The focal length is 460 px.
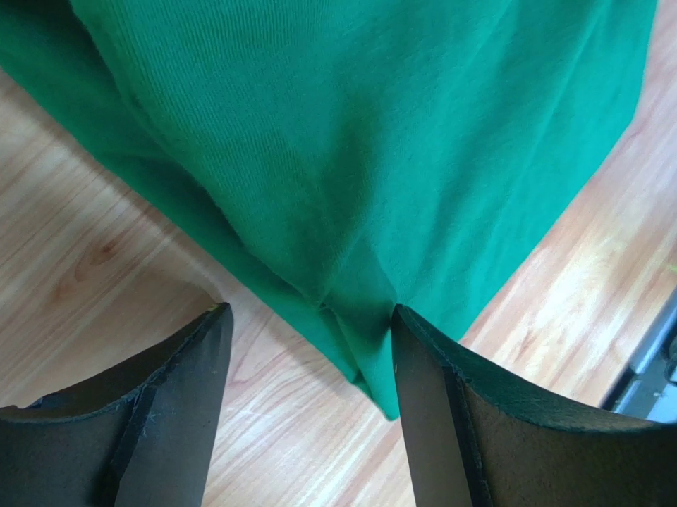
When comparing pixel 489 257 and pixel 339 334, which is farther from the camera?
pixel 489 257

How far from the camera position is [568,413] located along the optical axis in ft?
0.227

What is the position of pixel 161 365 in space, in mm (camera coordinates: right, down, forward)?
(-35, 22, 89)

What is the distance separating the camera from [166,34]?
7.0 cm

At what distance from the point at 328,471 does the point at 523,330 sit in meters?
0.156

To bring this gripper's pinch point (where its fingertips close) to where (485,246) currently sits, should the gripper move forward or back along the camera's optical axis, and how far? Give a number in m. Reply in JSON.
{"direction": "forward", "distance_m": 0.020}

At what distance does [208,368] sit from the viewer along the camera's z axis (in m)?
0.115

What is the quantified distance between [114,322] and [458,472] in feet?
0.328

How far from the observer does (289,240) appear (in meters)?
0.107

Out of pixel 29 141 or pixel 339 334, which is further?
pixel 339 334

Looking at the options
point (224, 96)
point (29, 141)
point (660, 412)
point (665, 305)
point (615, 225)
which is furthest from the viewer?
point (660, 412)

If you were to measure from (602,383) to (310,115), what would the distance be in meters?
0.446

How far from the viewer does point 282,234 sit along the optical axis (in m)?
0.105

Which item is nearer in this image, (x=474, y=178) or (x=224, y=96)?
(x=224, y=96)

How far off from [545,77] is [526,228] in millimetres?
67

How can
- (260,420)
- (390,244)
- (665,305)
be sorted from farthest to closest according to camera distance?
(665,305)
(260,420)
(390,244)

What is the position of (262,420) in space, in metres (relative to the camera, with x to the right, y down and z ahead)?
(-0.030, 0.065, 0.177)

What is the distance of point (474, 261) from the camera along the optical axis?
0.552 feet

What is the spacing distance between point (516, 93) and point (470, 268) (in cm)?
6.1

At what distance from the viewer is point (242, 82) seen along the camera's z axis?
0.268ft

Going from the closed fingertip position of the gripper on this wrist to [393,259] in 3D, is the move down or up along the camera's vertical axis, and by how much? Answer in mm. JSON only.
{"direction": "up", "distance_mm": 19}

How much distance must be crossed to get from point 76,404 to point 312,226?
0.061m

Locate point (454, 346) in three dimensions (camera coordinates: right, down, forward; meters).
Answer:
(0.027, 0.022, 0.109)

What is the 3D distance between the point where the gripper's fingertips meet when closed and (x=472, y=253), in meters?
0.063

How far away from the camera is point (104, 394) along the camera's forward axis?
73mm

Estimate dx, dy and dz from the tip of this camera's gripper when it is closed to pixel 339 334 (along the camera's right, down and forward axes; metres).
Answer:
(0.010, 0.004, -0.011)

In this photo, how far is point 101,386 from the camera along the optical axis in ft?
0.254
